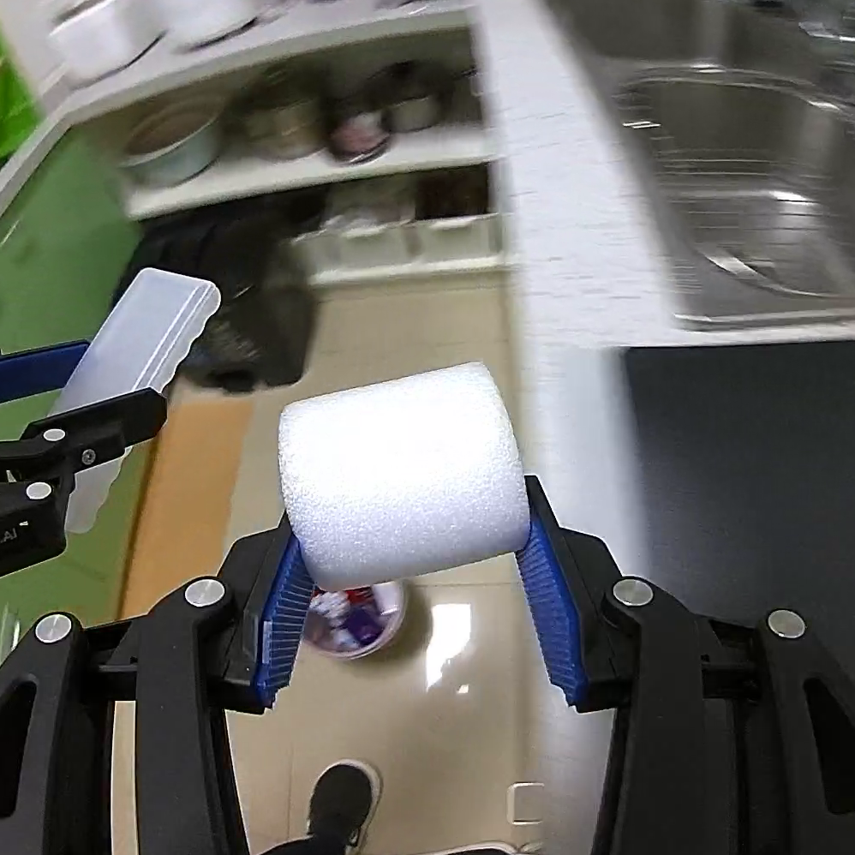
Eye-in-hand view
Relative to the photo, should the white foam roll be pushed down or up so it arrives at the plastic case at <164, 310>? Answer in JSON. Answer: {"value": "up"}
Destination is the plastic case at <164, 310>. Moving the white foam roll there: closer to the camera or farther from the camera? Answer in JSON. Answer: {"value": "farther"}
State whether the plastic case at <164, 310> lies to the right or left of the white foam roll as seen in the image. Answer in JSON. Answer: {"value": "left"}
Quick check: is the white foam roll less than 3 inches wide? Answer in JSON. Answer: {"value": true}
